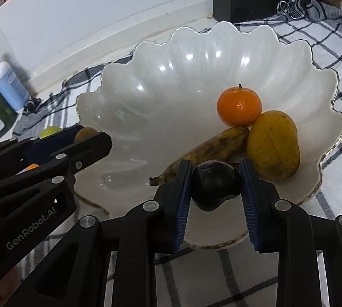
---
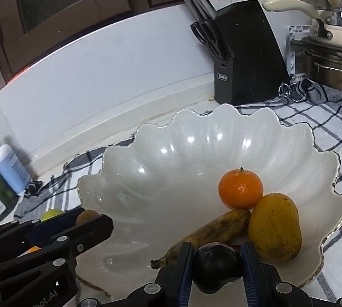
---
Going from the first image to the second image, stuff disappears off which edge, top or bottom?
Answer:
Bottom
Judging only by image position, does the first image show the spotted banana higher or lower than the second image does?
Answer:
Higher
